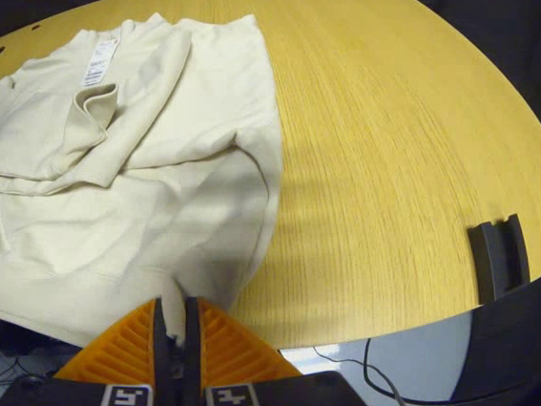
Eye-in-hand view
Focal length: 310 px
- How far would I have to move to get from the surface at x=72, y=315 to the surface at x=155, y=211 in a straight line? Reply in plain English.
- Roughly 112mm.
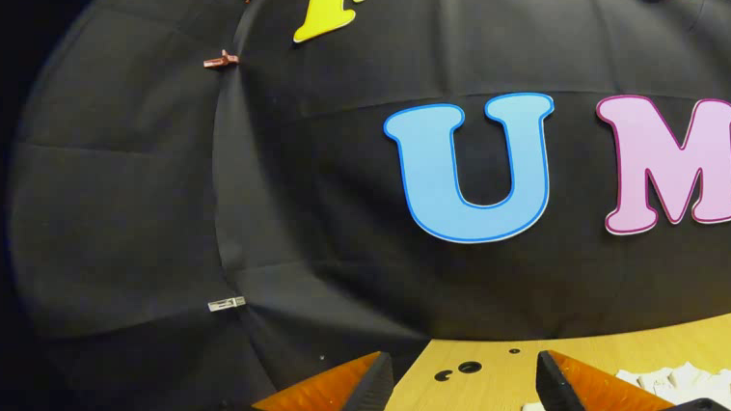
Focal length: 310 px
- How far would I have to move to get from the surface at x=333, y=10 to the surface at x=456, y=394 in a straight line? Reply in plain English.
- Roughly 990mm.
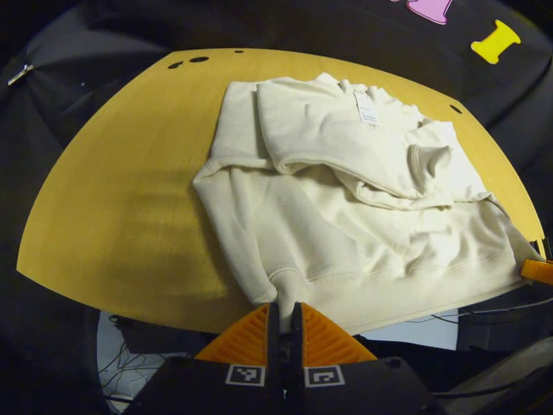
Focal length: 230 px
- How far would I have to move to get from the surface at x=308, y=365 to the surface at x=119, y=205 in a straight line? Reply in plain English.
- Roughly 245mm.
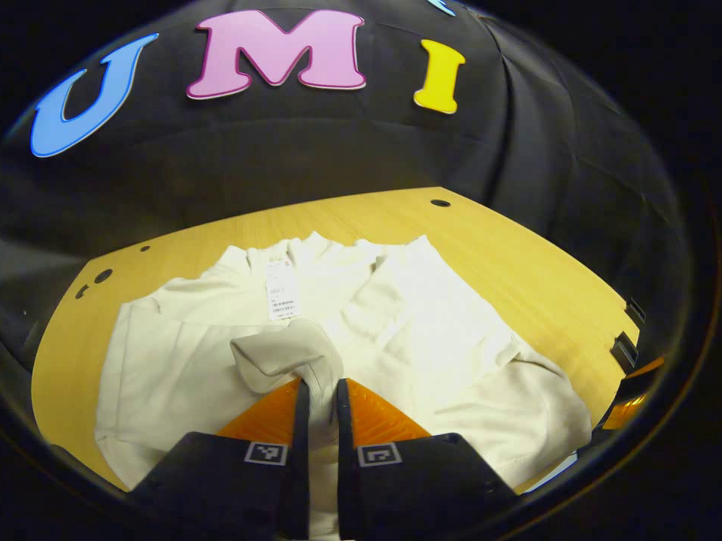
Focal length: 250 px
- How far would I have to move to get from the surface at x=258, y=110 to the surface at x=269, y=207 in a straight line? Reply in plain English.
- Roughly 257mm.
